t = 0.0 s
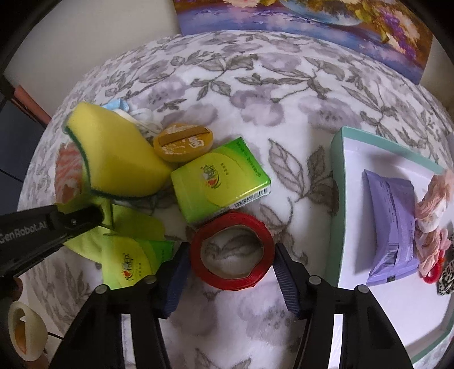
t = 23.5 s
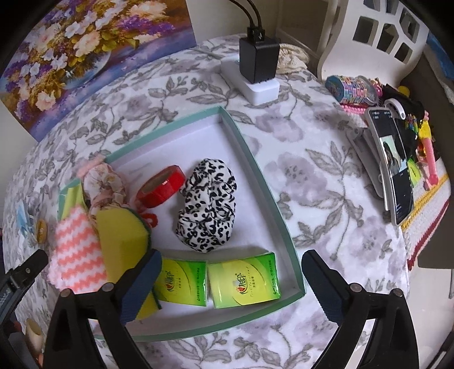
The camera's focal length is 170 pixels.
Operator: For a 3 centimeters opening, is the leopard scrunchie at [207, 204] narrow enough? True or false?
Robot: False.
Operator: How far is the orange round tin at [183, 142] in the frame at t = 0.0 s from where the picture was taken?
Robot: 13.2 centimeters.
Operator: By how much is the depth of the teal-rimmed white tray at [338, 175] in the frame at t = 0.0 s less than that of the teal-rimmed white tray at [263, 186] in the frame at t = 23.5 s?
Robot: 5.8 centimeters.
